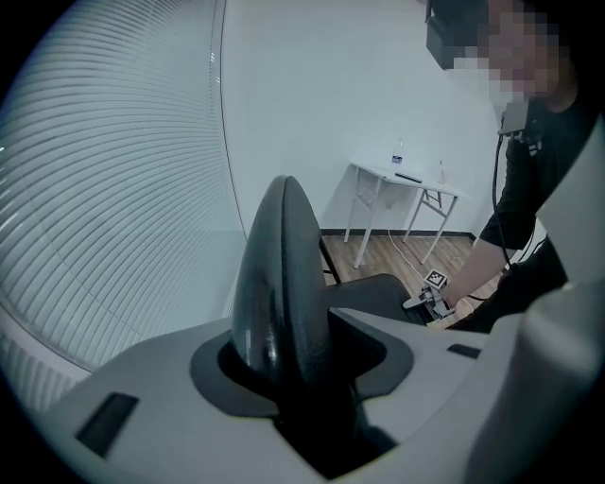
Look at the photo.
I want to know how far pixel (x=343, y=113) is from pixel (x=232, y=141).
A: 1.66 m
B: 0.23 m
C: 0.44 m
D: 0.86 m
-> D
whether pixel (x=377, y=260) is farther from the viewer than pixel (x=232, y=141)
A: No
B: Yes
-> B
Camera distance of pixel (x=377, y=213)?
A: 1.33 m
B: 0.61 m
-> A
Of pixel (x=343, y=113) and pixel (x=389, y=236), is the latter farther from the camera?
A: No
B: Yes
-> B
What's the depth to pixel (x=308, y=116)?
A: 1.54 m
B: 0.83 m
-> B
How far away does pixel (x=397, y=208) sit from the point where this was shot?
A: 1.30 m
B: 0.91 m
-> A
